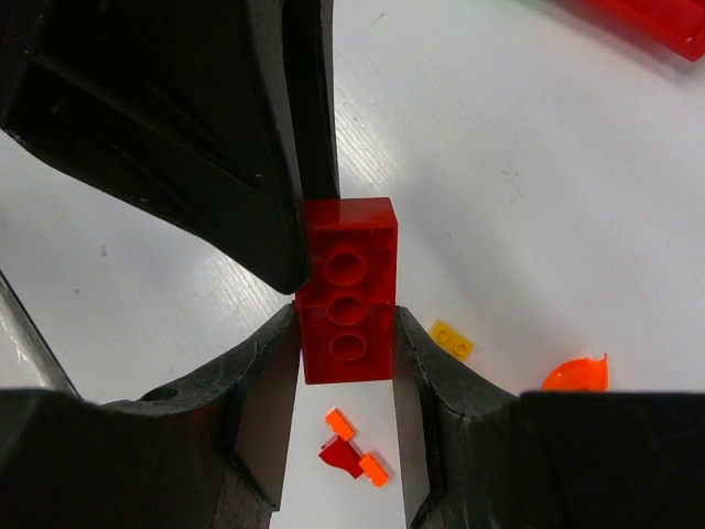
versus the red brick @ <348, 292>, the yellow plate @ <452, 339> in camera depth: farther
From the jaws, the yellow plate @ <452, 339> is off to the right as seen in the photo.
